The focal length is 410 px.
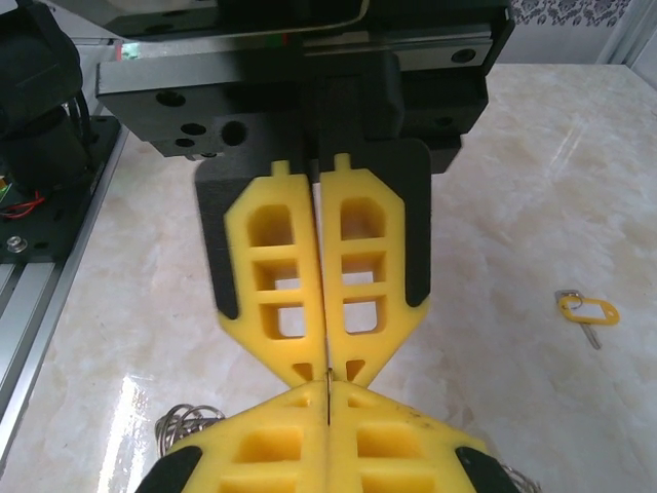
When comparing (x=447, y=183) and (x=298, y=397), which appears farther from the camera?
(x=447, y=183)

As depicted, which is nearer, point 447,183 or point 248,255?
point 248,255

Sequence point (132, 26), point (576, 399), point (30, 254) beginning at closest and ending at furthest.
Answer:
point (132, 26)
point (576, 399)
point (30, 254)

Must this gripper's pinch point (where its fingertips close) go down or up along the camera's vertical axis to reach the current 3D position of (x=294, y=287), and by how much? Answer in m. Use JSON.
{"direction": "up", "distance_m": 0.026}

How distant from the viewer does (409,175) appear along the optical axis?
3.60 inches

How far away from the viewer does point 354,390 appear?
84mm

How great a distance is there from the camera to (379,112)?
9.0 cm

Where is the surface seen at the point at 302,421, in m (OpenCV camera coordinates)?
(-0.005, 0.030, 0.072)

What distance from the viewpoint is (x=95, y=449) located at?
23.6cm

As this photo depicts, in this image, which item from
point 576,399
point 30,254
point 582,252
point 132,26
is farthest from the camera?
point 582,252

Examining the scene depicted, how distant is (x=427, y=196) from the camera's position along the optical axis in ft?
0.30

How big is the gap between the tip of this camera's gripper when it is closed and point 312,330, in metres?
0.02

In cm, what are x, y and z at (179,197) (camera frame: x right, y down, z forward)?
(-14.0, -5.0, 37.6)

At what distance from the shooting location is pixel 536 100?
53.8cm

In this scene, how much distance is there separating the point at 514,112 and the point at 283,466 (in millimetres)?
556

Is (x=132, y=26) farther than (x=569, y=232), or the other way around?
(x=569, y=232)

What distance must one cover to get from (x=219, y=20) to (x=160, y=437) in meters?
0.24

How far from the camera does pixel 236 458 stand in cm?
6.4

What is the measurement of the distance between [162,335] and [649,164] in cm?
53.6

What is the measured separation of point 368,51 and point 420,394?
0.23 metres

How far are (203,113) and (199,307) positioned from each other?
224 millimetres

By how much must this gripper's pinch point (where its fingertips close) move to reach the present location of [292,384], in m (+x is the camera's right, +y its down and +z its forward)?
(-0.010, -0.002, 0.008)

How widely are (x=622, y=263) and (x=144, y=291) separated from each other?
1.333ft

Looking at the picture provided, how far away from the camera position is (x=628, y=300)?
1.080ft

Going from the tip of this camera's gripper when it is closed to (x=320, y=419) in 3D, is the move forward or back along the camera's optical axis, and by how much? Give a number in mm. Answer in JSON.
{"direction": "back", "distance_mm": 21}

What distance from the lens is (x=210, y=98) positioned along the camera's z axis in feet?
0.32

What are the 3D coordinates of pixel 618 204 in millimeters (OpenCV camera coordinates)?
(295, -47, 407)
